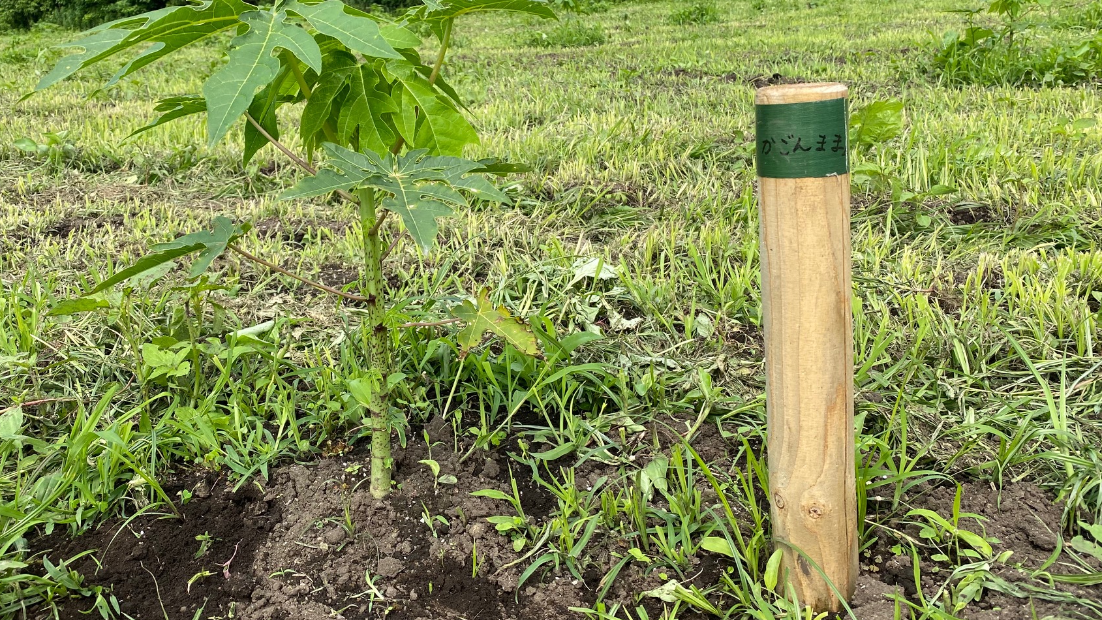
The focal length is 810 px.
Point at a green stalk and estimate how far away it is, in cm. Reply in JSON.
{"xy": [375, 347], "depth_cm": 81.0}
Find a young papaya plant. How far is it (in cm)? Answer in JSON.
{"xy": [340, 127], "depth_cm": 75.4}
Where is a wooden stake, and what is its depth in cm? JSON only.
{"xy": [806, 337], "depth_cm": 64.1}
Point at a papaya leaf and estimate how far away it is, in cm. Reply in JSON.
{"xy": [400, 185], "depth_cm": 62.7}
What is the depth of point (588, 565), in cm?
77.7
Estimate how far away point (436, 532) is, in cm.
81.7
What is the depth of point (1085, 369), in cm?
94.3
